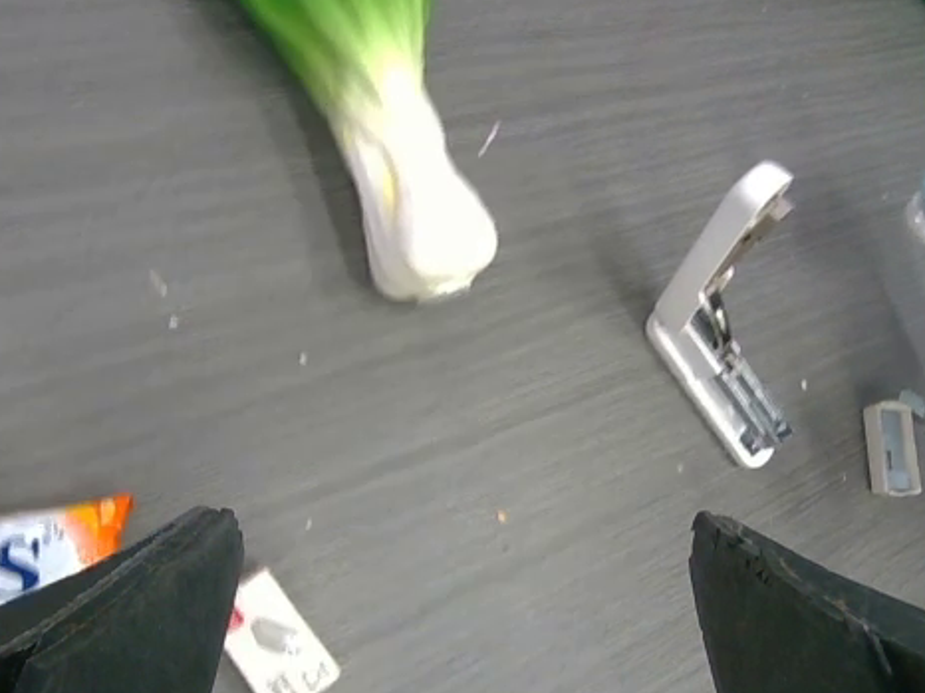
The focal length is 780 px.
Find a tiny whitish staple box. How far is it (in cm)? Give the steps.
Pixel: (272, 646)
Opposite edges: (239, 670), (305, 622)
Apparent size = √((305 - 239)² + (670 - 622)²) = 82 px
True size ≈ 3.0 cm
Distance from the camera = focal length · true size / apparent size = 780 · 3.0 / 82 = 28.5 cm
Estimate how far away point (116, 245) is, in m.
0.32
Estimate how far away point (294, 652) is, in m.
0.31
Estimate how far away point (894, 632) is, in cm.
8.6
